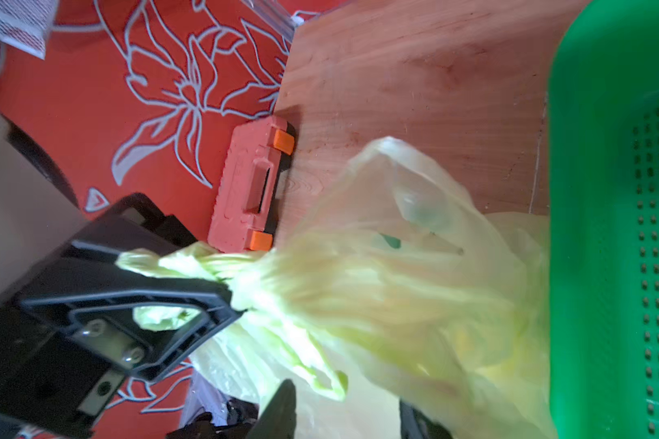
[request] Which direction, left or right, aligns the end effector with the green perforated basket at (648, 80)?
[reply] Easy: right.
[request] How much more must the gripper move forward for its fingers to be level with the green perforated basket?
[reply] Estimated 180 millimetres.
[request] Teleop check: in the wrist view, should I jog up or down to line up with the green perforated basket, and how far?
[reply] Shift 95 millimetres up to line up.
